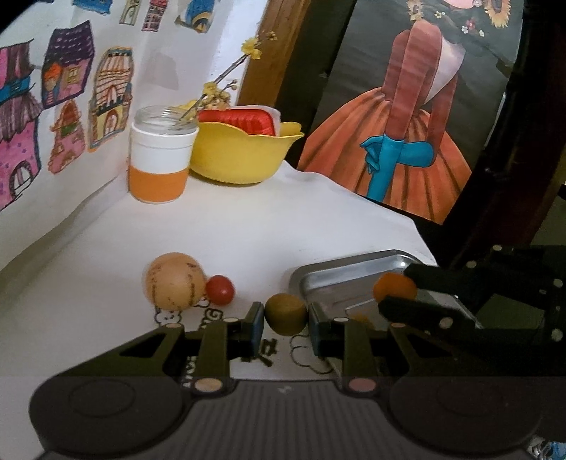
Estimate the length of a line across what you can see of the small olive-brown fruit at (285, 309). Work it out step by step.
Actual size ≈ 2.7 cm
Endpoints: (285, 293), (285, 336)
Apparent size = 336 - 293 = 43 px
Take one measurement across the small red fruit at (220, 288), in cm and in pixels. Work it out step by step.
Actual size ≈ 2.4 cm
Endpoints: (215, 305), (224, 276)
Apparent size = √((224 - 215)² + (305 - 276)²) = 30 px
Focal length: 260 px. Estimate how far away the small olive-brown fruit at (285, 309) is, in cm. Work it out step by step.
Distance from the camera = focal length · actual size / apparent size = 260 · 2.7 / 43 = 16.3 cm
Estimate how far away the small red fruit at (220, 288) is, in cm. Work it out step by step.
Distance from the camera = focal length · actual size / apparent size = 260 · 2.4 / 30 = 20.8 cm
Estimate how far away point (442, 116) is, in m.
0.644
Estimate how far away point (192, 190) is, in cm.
34.7
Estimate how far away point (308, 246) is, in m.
0.323
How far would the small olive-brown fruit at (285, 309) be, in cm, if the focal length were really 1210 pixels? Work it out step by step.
Distance from the camera = focal length · actual size / apparent size = 1210 · 2.7 / 43 = 76.0 cm
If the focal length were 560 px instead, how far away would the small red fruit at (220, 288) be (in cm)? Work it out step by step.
Distance from the camera = focal length · actual size / apparent size = 560 · 2.4 / 30 = 44.8 cm
